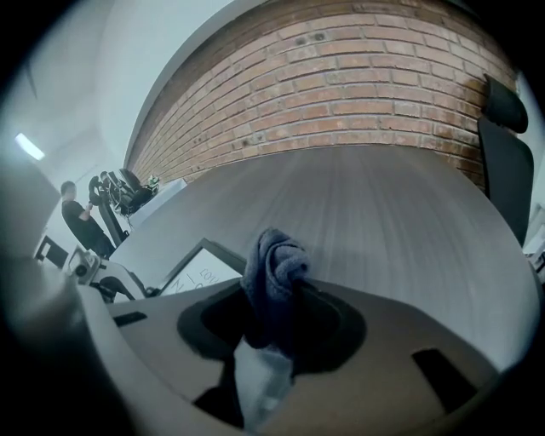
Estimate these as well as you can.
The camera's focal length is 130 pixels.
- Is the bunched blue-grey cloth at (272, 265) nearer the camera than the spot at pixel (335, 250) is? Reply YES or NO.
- YES
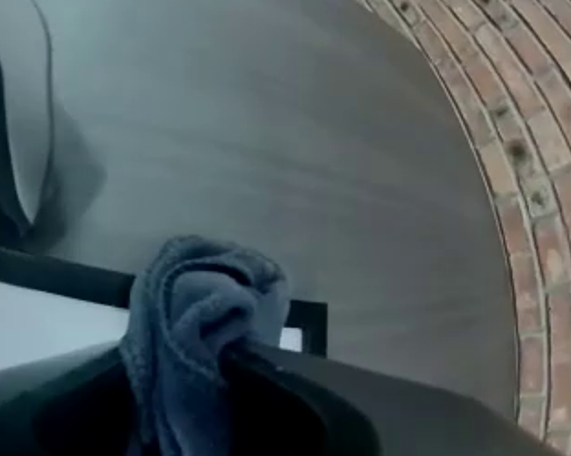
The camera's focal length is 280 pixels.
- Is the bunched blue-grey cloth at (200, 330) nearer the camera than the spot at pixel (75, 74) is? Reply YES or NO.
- YES
